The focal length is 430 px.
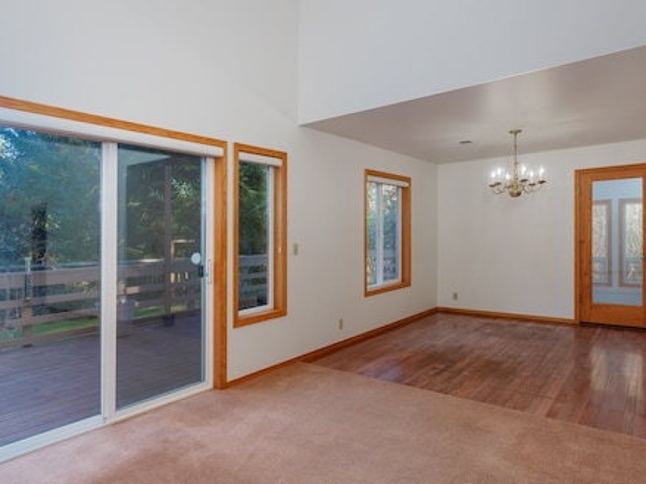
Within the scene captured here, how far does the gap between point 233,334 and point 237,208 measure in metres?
1.13

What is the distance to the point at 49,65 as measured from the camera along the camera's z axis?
255cm

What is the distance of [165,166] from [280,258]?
4.80ft

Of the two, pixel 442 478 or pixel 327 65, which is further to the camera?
pixel 327 65

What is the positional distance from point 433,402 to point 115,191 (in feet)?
9.43

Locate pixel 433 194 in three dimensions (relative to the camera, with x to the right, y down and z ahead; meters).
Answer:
(1.79, -0.77, 7.26)

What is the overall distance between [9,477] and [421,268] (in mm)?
5727

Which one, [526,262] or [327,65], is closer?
[327,65]

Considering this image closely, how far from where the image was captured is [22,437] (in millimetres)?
2555

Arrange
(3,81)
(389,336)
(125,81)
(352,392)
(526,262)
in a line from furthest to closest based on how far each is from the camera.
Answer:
(526,262) → (389,336) → (352,392) → (125,81) → (3,81)

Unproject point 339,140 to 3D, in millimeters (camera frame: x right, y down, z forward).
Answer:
(172, -1181, 5052)

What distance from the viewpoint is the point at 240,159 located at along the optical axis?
12.8ft

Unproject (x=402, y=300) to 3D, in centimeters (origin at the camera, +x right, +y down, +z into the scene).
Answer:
(113, 85, 634)

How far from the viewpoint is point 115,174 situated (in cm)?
296

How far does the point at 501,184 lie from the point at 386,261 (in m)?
2.15

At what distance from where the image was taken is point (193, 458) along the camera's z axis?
252cm

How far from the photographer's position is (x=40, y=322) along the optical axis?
8.66 ft

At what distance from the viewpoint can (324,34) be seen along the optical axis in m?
4.33

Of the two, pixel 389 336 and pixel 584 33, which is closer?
pixel 584 33

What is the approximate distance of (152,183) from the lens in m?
3.25

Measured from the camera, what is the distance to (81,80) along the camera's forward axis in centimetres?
271

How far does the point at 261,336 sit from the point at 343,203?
74.9 inches

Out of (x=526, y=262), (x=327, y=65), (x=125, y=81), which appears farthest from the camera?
(x=526, y=262)
